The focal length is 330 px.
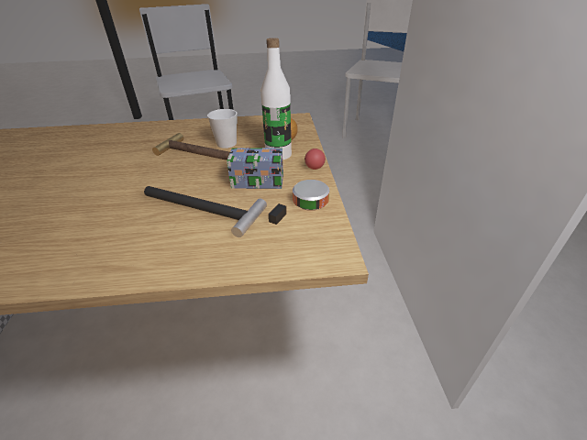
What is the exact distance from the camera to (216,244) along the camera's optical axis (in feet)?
2.206

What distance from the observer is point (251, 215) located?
706 mm

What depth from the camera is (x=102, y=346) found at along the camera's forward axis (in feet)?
3.867

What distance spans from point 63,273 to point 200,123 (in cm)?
71.7

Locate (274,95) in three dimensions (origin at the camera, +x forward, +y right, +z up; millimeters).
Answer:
(836, -47, 312)

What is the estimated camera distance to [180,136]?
1.039 meters

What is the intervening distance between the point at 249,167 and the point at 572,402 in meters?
1.181

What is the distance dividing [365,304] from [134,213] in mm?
908

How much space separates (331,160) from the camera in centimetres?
222.6

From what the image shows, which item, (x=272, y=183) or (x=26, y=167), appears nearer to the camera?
(x=272, y=183)

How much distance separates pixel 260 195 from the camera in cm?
80.8

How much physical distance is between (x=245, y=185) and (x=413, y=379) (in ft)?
2.677

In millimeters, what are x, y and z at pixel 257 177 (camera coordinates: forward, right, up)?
(812, -88, 104)

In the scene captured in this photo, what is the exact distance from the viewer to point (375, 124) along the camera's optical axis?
269.9cm

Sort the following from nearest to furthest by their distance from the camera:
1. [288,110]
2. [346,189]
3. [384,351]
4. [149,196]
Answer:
1. [149,196]
2. [288,110]
3. [384,351]
4. [346,189]

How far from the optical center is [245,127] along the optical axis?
113.5 centimetres

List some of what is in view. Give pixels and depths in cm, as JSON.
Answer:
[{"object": "box", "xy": [256, 168], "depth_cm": 79.6}, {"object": "cup", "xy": [224, 126], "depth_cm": 96.6}, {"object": "hammer", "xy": [188, 148], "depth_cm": 97.7}, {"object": "bottle", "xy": [276, 103], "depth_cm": 84.7}]

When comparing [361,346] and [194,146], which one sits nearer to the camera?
[194,146]
